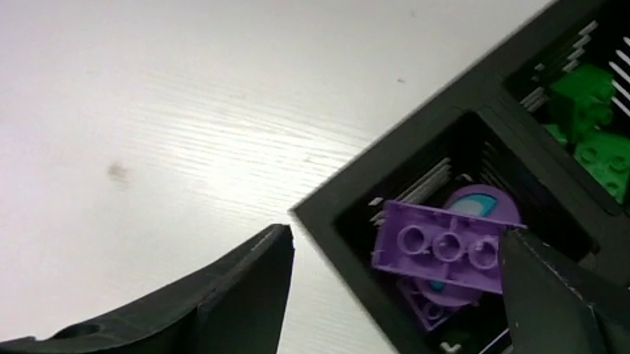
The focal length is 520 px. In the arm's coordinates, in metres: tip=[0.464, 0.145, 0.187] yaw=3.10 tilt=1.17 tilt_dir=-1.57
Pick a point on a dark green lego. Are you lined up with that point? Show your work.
Dark green lego: at (583, 94)
Spot straight below the gripper: (413, 269)
Gap right in the image ~ 0.090 m
Gap up in the image ~ 0.095 m
Image right, in the arm's axes = (cos(yaw), sin(yaw)) = (cos(3.10), sin(3.10)) = (-0.999, 0.042)
Image up, in the arm's axes = (-sin(yaw), cos(yaw)) = (-0.042, -0.999)
Move = gap right * image right + gap up * image up = 0.090 * (-0.999, 0.042) + 0.095 * (-0.042, -0.999) = (-0.094, -0.091) m
New position = tip + move = (0.464, 0.145) + (-0.094, -0.091) = (0.370, 0.054) m
Distance to move = sqrt((-0.094)**2 + (-0.091)**2) = 0.131 m
Lined up (within 0.02 m)? 0.131 >= 0.02, so no
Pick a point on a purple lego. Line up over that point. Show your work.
Purple lego: at (442, 248)
Spot straight below the gripper: (413, 269)
Gap right in the image ~ 0.013 m
Gap up in the image ~ 0.010 m
Image right, in the arm's axes = (cos(yaw), sin(yaw)) = (cos(3.10), sin(3.10)) = (-0.999, 0.042)
Image up, in the arm's axes = (-sin(yaw), cos(yaw)) = (-0.042, -0.999)
Move = gap right * image right + gap up * image up = 0.013 * (-0.999, 0.042) + 0.010 * (-0.042, -0.999) = (-0.013, -0.009) m
New position = tip + move = (0.464, 0.145) + (-0.013, -0.009) = (0.451, 0.136) m
Distance to move = sqrt((-0.013)**2 + (-0.009)**2) = 0.016 m
Lined up before the move (within 0.02 m)? 0.016 < 0.02, so yes
